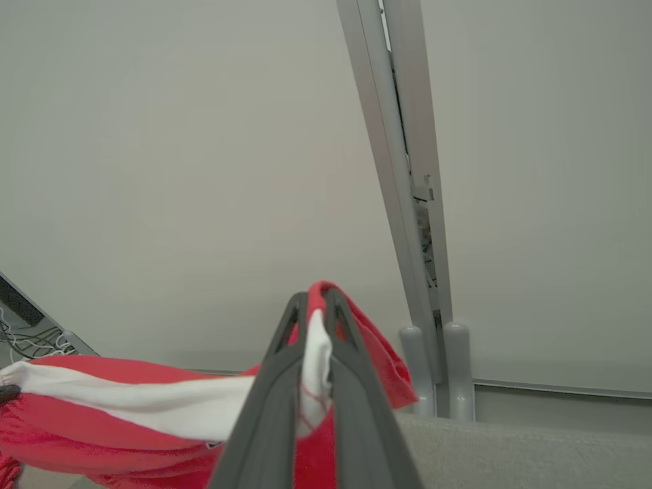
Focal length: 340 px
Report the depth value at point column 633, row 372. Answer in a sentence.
The camera depth at point column 633, row 372 is 460 mm.

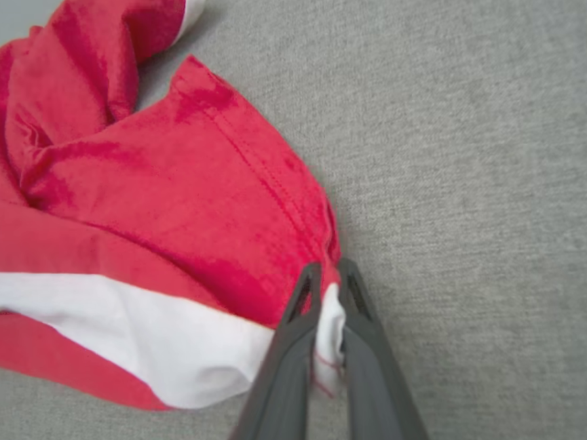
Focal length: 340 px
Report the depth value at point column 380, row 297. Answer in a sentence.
The camera depth at point column 380, row 297 is 95 mm.

